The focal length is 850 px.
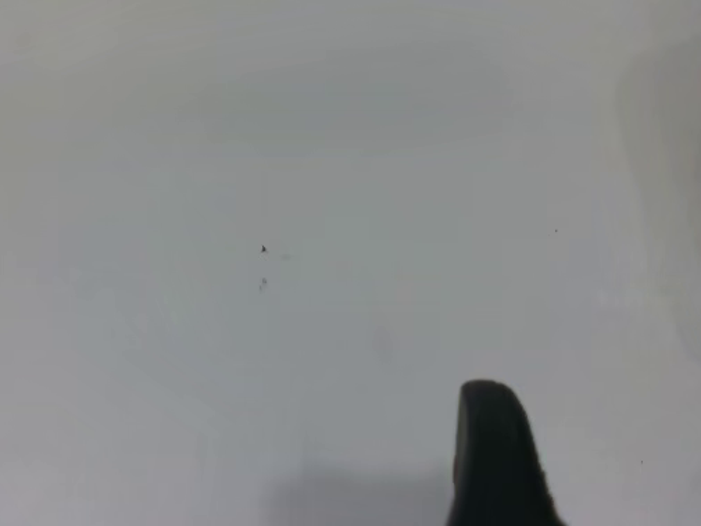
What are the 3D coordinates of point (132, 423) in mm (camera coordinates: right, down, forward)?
(-109, 81, 428)

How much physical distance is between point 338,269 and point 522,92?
146 millimetres

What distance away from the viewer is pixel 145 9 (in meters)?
0.506

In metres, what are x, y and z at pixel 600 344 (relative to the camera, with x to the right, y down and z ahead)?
(0.126, 0.041, 0.433)

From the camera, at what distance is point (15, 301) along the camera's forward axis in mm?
451

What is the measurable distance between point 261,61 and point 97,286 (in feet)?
0.523

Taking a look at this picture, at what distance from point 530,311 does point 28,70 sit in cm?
31.8

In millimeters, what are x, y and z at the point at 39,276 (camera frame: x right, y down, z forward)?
(-166, 7, 455)

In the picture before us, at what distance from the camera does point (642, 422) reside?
420 millimetres

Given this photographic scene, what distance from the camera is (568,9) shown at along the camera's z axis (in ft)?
1.624

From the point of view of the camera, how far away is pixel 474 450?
0.347 ft

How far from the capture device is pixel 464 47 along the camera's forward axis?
49.0cm

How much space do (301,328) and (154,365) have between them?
0.256 ft

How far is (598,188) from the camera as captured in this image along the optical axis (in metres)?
0.459

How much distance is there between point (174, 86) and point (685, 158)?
0.286 metres

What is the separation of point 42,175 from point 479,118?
9.70 inches

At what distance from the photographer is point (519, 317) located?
43.9 centimetres

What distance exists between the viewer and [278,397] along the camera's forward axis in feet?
1.412
